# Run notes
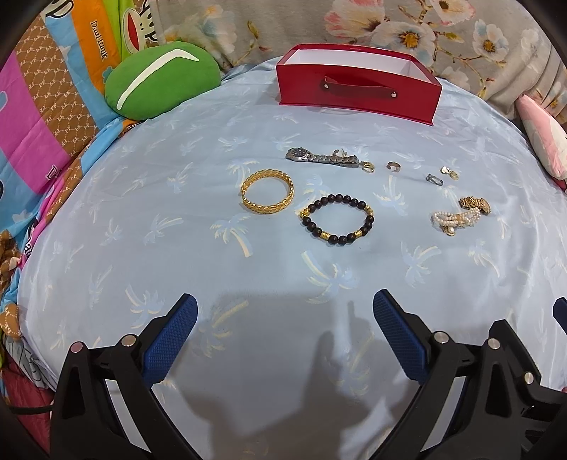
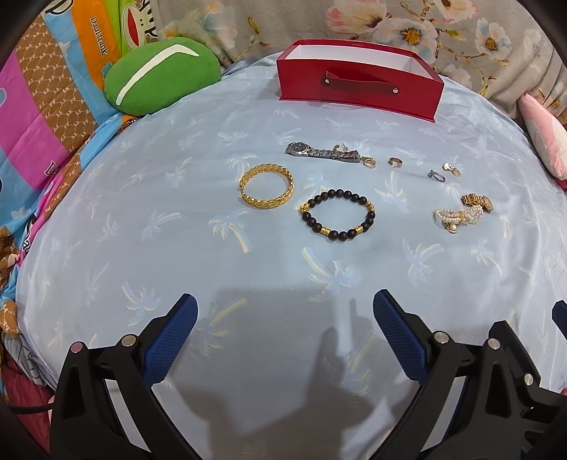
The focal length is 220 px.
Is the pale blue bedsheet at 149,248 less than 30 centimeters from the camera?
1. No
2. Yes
2.
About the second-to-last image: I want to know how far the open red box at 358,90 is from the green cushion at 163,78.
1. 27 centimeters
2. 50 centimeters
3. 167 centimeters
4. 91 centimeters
2.
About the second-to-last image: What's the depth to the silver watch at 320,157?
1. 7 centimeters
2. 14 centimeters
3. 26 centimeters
3.
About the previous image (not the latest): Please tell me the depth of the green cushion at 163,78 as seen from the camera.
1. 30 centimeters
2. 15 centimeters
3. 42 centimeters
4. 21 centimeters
3.
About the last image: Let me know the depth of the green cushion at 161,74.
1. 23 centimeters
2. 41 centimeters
2.
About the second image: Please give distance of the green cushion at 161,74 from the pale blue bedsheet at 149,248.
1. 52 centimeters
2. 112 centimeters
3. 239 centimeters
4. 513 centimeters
1.
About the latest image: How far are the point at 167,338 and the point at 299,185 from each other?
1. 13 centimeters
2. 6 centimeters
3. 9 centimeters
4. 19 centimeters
4.
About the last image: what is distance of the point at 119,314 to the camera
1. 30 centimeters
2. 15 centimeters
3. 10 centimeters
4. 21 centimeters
2.
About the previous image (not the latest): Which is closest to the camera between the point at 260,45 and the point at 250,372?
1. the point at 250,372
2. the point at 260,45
1.
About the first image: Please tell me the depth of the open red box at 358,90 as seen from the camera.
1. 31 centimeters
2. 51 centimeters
1.
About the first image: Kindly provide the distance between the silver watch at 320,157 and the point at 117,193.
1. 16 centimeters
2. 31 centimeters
2.
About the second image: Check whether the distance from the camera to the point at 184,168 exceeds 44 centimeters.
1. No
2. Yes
1.
